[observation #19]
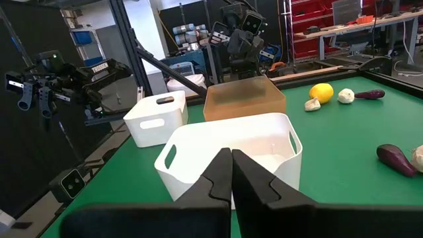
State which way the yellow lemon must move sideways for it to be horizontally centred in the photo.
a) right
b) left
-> b
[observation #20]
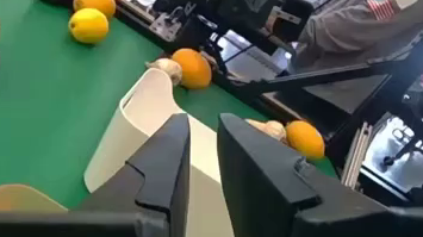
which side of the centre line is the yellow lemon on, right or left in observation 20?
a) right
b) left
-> b
